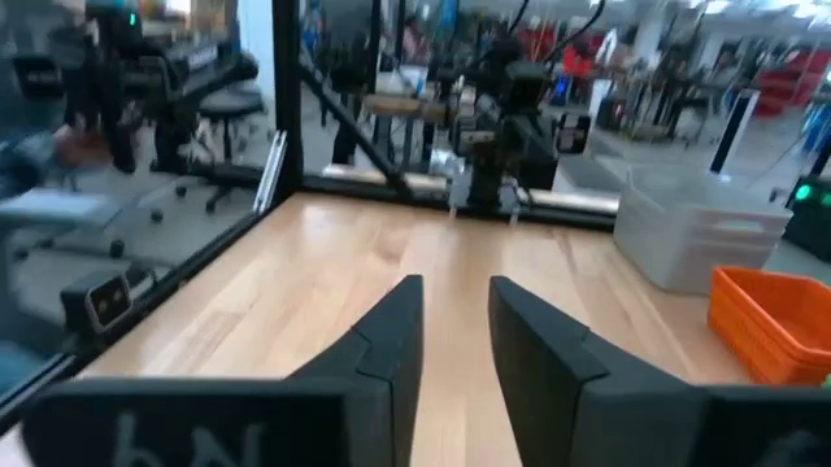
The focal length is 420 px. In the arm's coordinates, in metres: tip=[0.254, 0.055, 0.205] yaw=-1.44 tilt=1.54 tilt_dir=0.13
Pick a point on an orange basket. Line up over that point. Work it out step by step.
Orange basket: pixel (783, 344)
Going straight down, the gripper lands: below the image
Error right in the image ≈ 0.345 m
Error up in the image ≈ 0.228 m
Image right, in the arm's axes = (cos(yaw), sin(yaw)) = (cos(-1.44), sin(-1.44)) = (0.130, -0.991)
Image up, in the arm's axes = (-sin(yaw), cos(yaw)) = (0.991, 0.130)
Move = error right × image right + error up × image up = 0.345 × (0.130, -0.991) + 0.228 × (0.991, 0.130) = (0.271, -0.312) m
Goal = tip + move = (0.254, 0.055) + (0.271, -0.312) = (0.525, -0.257) m
Distance to move = √(0.271² + (-0.312)²) = 0.413 m
Already lined up (within 0.02 m)? 0.413 ≥ 0.02, so no
